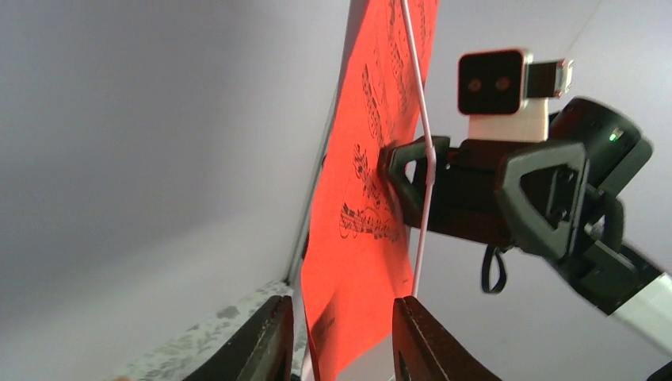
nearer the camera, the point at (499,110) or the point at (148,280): the point at (499,110)
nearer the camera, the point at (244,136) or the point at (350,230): the point at (350,230)
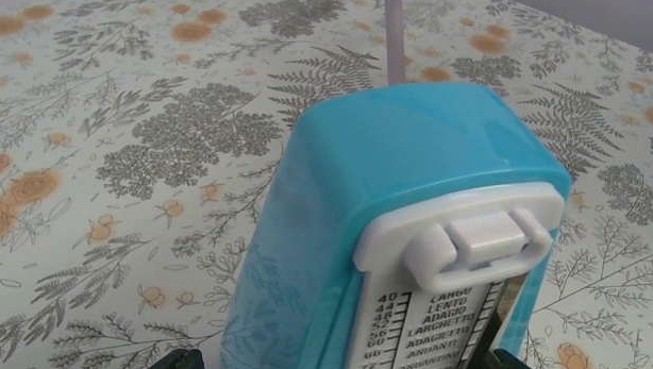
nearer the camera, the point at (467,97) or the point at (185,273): the point at (467,97)
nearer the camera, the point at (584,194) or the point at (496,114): the point at (496,114)
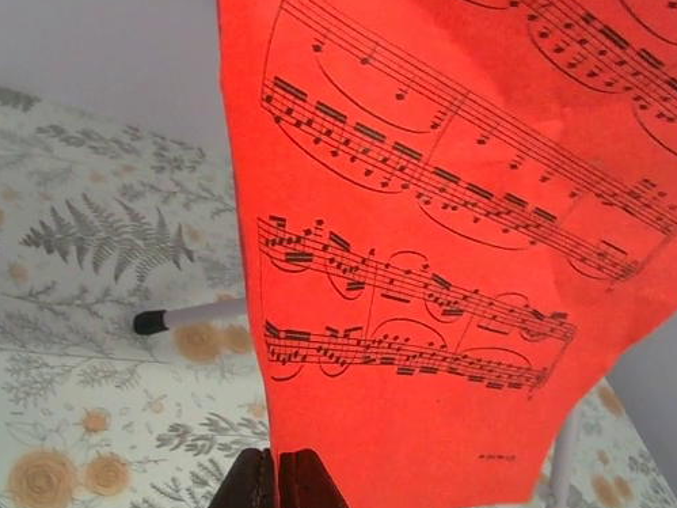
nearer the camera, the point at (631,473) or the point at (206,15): the point at (206,15)
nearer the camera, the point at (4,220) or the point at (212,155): the point at (4,220)
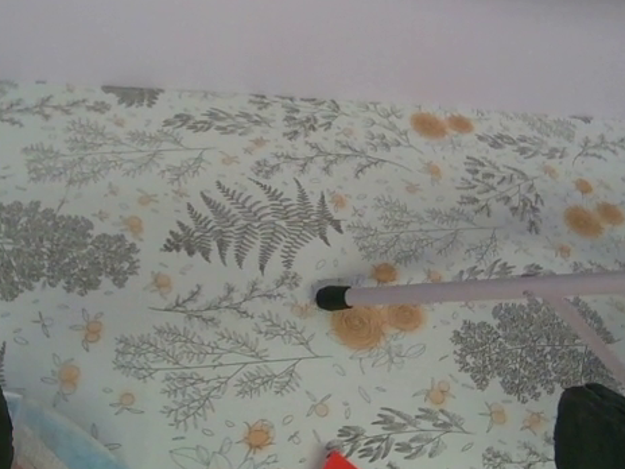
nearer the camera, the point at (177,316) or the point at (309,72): the point at (177,316)
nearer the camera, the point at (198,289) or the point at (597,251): the point at (198,289)
